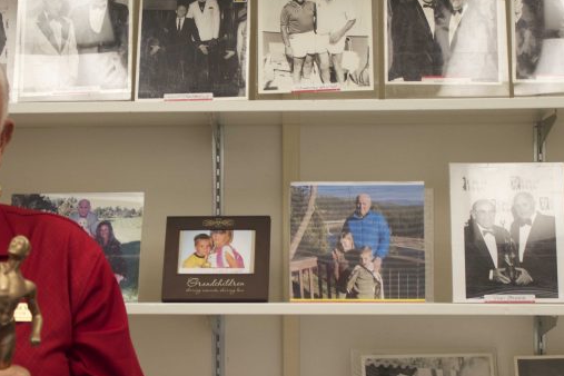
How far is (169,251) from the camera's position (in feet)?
7.16

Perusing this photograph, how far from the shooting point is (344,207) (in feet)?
7.18

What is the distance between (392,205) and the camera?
218 centimetres

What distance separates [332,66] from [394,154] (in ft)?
1.04

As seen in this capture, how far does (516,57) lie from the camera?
2188mm

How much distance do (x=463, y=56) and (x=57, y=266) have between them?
119cm

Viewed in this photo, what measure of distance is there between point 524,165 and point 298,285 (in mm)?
600

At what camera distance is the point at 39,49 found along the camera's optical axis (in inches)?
85.8

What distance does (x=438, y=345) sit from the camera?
7.68 feet

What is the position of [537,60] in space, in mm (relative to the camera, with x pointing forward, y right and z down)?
(2185, 585, -291)

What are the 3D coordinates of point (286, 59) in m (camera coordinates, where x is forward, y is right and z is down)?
(2.20, 0.01, -0.30)

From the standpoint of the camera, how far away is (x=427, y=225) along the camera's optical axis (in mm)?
2203

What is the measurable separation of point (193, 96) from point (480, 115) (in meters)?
0.70

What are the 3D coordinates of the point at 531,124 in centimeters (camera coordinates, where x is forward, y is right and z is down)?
(238, 62, -16)

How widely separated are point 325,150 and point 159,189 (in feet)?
1.42

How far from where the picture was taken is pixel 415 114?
223 cm

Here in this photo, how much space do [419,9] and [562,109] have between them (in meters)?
0.41

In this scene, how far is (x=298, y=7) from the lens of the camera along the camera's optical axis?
224 cm
